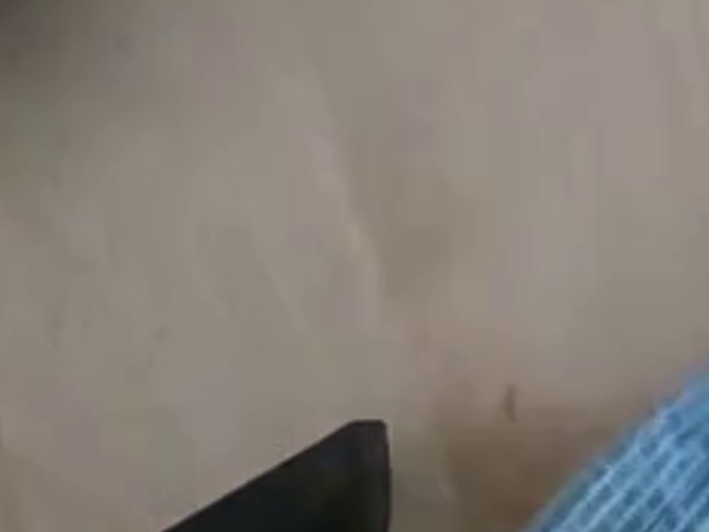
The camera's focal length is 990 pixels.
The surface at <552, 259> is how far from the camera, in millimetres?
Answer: 114 mm
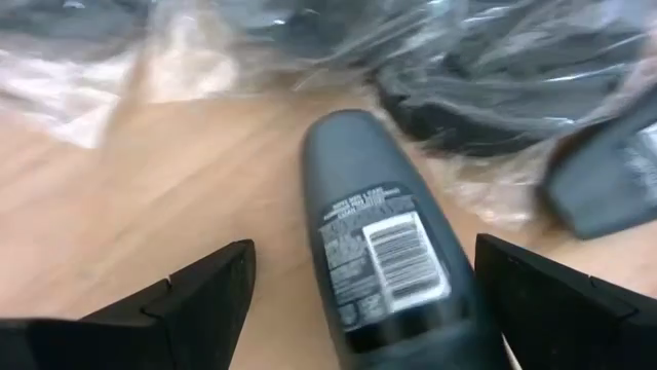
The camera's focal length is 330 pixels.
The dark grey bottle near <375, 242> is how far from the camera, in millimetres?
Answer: 85 mm
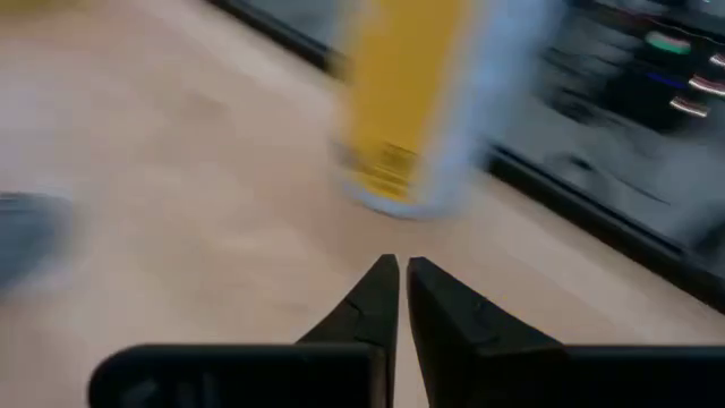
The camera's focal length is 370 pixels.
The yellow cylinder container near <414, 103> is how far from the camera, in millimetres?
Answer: 209 mm
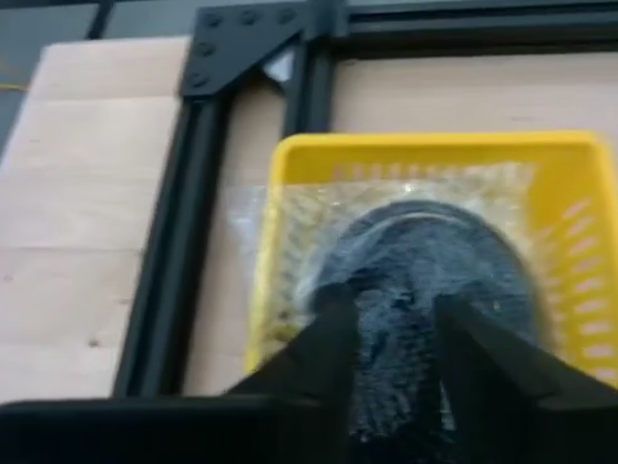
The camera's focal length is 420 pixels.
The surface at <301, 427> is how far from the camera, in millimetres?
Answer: 48 mm
